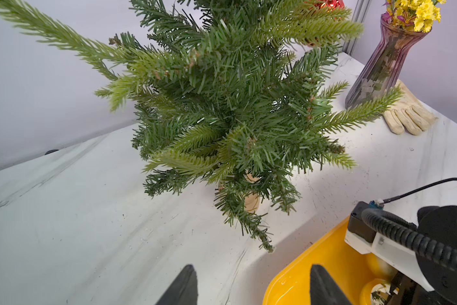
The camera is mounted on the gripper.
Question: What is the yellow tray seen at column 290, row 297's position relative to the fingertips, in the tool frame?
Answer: right 4.9 centimeters; down 24.0 centimeters; forward 13.7 centimeters

